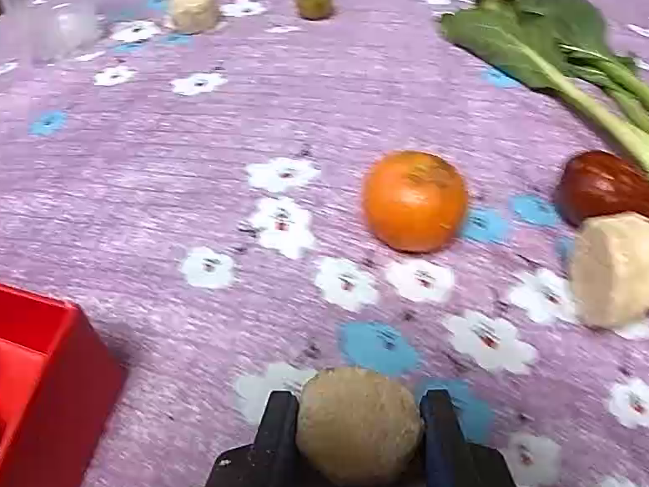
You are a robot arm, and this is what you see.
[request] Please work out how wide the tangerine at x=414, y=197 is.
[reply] The width across the tangerine at x=414, y=197 works out to 3.3 cm.
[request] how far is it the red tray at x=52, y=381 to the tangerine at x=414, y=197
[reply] distance from the red tray at x=52, y=381 to the tangerine at x=414, y=197 is roughly 11.0 cm
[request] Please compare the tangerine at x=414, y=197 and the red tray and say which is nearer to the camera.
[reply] Looking at the tangerine at x=414, y=197 and the red tray, the camera sits closer to the red tray.
